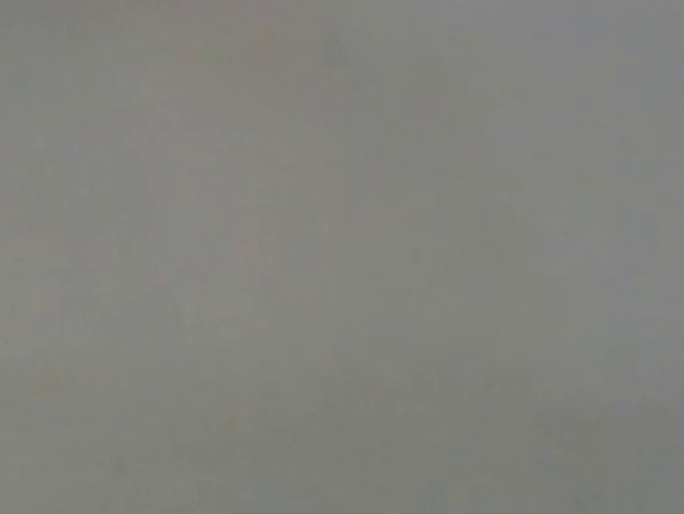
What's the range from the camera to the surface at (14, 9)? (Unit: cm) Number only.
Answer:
21.9
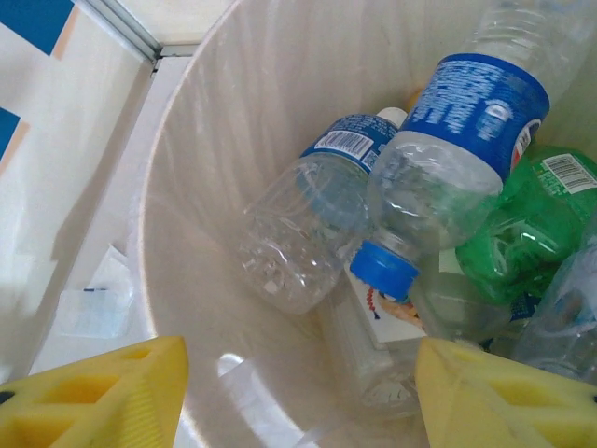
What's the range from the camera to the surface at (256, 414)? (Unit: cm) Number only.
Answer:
14.6
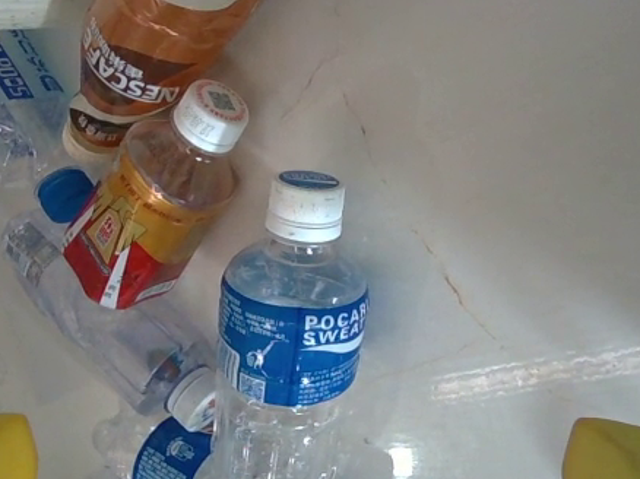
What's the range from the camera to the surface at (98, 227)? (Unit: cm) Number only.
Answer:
27.7
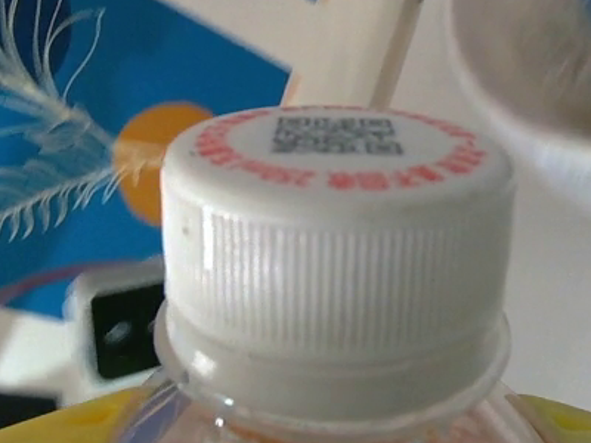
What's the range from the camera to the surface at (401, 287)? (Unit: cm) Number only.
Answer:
7.1
